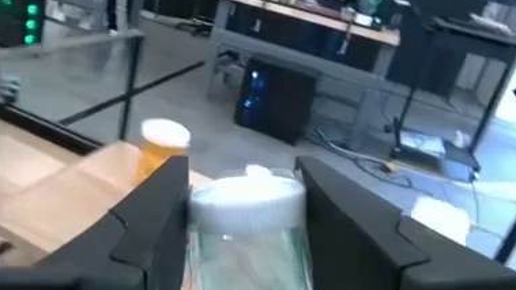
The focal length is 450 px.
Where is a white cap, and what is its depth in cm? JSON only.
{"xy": [164, 131], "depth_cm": 42.6}
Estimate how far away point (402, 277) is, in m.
0.062
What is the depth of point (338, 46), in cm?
316.1
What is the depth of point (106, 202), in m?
0.405
